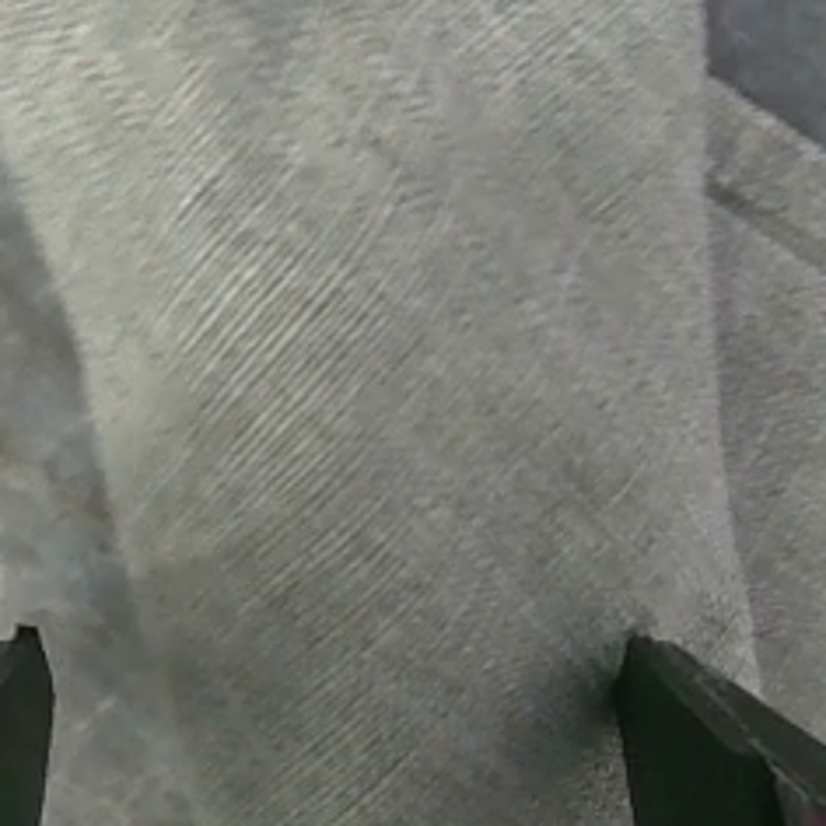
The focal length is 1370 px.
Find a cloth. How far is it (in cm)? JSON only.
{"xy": [369, 194], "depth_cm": 12.9}
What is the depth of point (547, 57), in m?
0.130
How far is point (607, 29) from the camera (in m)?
0.132
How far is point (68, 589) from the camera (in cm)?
16.5
